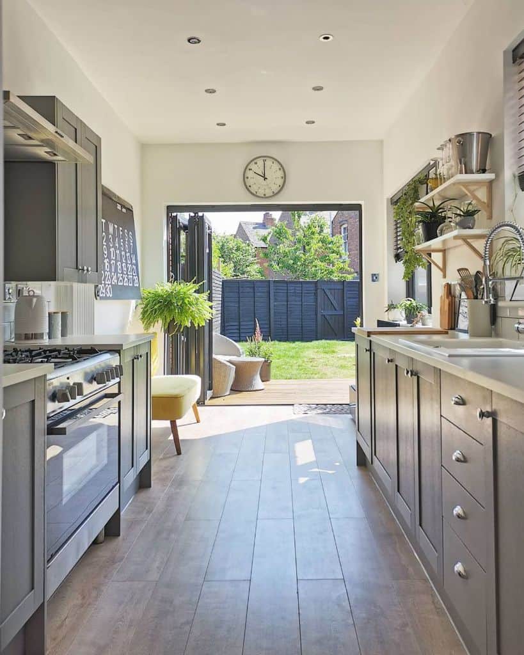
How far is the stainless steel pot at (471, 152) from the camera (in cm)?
276.4
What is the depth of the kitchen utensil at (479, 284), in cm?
296.3
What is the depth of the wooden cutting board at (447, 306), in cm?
332.6
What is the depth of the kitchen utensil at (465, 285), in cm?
301.0
